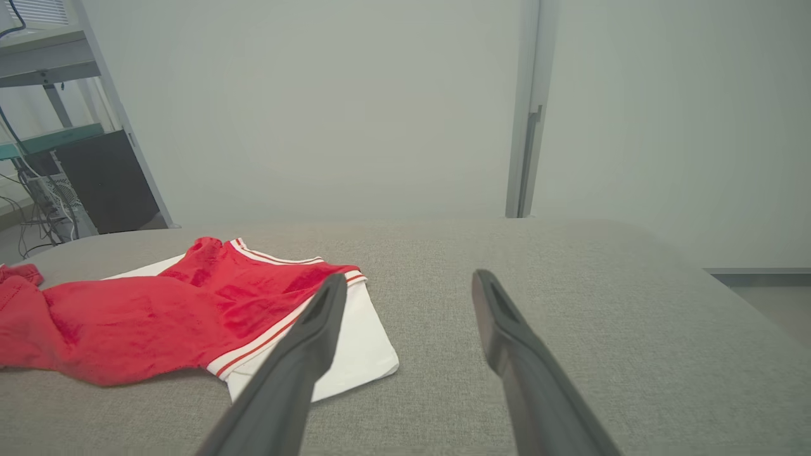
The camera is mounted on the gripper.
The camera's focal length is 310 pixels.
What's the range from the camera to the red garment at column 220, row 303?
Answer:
29.5cm
